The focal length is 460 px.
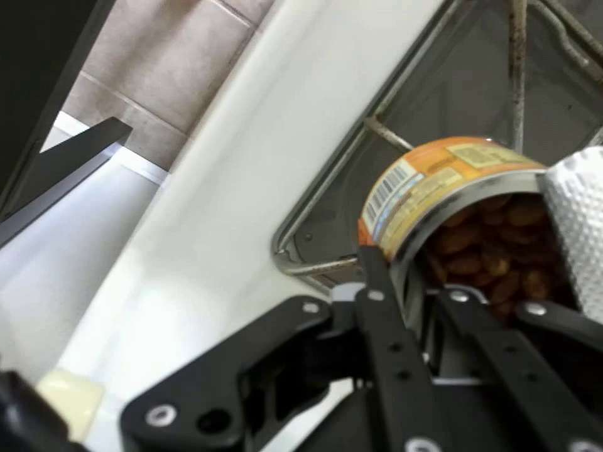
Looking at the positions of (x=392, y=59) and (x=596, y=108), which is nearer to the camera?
(x=392, y=59)

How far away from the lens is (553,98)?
0.298 m

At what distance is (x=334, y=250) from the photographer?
0.310m

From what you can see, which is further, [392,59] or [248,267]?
[248,267]

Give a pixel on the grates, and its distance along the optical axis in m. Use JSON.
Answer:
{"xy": [519, 69], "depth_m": 0.245}

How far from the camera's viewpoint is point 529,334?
0.377ft

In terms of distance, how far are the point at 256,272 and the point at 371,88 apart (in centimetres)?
13.7

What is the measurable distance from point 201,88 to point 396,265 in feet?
3.372

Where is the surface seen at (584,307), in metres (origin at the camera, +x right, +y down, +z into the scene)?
(0.091, 0.026, 0.147)

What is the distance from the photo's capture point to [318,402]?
122 millimetres

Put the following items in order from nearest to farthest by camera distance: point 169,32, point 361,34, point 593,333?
1. point 593,333
2. point 361,34
3. point 169,32

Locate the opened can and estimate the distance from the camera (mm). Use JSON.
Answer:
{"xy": [434, 172], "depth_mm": 163}

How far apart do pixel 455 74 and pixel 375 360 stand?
0.776 ft

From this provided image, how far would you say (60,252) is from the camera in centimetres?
65.9

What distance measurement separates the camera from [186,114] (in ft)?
3.621

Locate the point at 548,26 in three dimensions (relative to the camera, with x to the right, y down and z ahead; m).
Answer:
(0.146, -0.118, 0.273)

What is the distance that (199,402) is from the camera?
3.43 inches

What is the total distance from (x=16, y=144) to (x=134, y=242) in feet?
0.721

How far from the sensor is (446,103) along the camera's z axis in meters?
0.286
